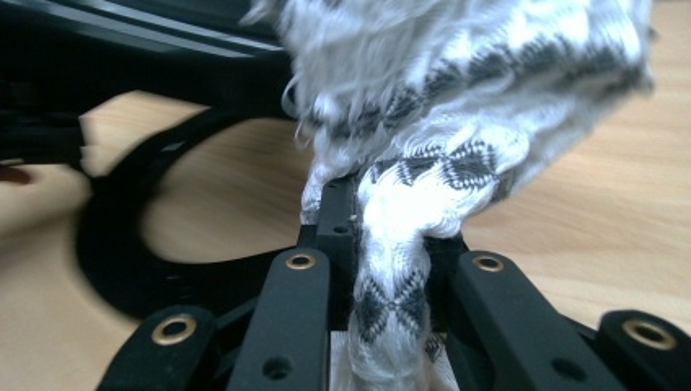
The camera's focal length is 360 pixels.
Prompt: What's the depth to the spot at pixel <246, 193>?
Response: 10.2 in.

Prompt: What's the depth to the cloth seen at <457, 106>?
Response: 3.1 in.

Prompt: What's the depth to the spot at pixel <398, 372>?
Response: 2.9 in.

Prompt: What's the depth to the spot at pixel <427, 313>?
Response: 3.1 in.

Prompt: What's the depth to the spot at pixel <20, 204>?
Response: 12.7 in.

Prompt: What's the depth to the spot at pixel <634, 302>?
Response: 5.8 in.

